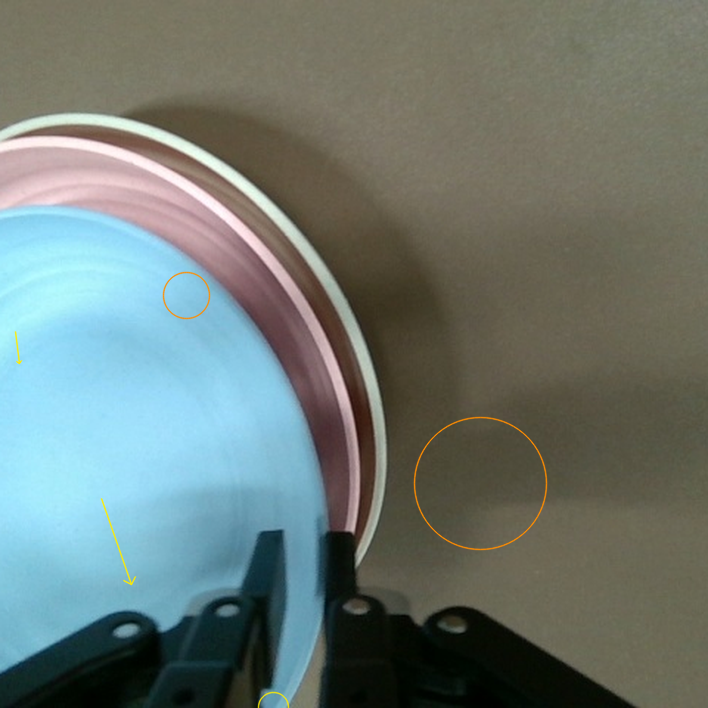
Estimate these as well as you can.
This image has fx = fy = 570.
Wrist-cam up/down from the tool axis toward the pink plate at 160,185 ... up
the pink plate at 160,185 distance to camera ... 17.0 centimeters
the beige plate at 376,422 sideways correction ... right by 2.2 centimeters
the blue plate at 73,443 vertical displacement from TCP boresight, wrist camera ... up by 2.7 centimeters
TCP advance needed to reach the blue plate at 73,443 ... 3.4 centimeters
